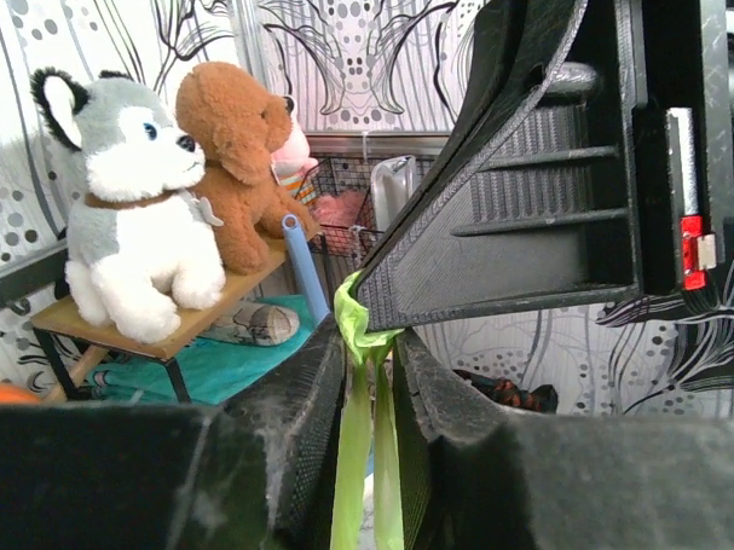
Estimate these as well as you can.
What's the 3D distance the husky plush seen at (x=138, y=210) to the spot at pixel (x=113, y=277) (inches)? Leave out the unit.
2.5
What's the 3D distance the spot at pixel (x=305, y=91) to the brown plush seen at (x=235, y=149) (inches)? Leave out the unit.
13.7
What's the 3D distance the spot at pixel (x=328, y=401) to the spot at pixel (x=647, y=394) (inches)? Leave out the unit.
32.8
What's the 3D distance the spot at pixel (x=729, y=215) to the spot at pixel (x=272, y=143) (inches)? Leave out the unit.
19.0
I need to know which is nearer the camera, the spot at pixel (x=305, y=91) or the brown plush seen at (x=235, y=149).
brown plush seen at (x=235, y=149)
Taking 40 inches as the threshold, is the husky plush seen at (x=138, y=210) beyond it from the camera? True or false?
False.
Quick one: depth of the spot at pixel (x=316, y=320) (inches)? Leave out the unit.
24.2
